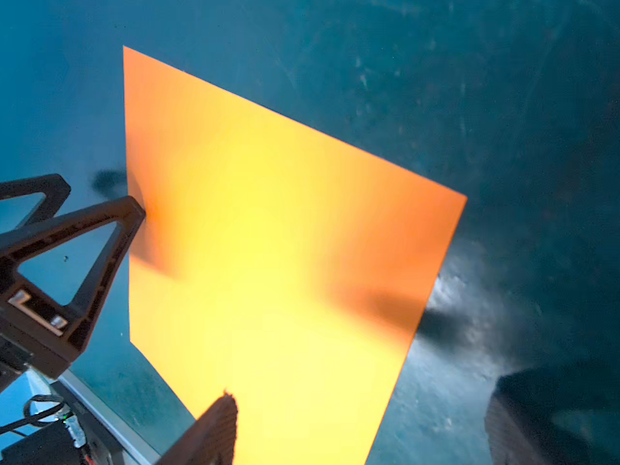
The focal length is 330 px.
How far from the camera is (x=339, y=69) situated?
4.01 inches

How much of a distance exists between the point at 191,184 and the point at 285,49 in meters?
0.085

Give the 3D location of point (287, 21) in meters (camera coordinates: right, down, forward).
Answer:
(-0.007, -0.068, 0.112)

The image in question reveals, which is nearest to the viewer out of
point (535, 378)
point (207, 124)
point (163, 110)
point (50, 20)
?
point (535, 378)

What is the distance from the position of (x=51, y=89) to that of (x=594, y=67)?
340 mm

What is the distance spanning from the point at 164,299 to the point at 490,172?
206 millimetres

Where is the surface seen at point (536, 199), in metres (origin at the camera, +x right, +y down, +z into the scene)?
(0.055, -0.008, 0.071)

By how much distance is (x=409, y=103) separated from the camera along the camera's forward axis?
89 millimetres

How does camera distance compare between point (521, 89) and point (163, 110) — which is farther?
point (163, 110)

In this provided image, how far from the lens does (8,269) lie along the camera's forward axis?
16.0 centimetres

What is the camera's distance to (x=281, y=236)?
136 millimetres

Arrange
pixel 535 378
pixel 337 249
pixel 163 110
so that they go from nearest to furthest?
1. pixel 535 378
2. pixel 337 249
3. pixel 163 110

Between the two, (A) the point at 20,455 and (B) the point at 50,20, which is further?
(A) the point at 20,455

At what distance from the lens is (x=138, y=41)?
0.587ft

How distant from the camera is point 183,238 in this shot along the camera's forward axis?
0.623ft

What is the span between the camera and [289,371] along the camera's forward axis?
15.1cm

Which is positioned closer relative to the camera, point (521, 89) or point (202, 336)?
point (521, 89)

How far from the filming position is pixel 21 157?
14.89 inches

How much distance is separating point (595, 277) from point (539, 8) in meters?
0.059

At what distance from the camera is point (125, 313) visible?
0.274 m

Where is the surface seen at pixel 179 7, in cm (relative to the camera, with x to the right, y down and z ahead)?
(-5.5, -9.2, 15.0)

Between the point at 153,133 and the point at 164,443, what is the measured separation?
22.9 cm

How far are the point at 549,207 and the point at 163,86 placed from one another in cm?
17.5
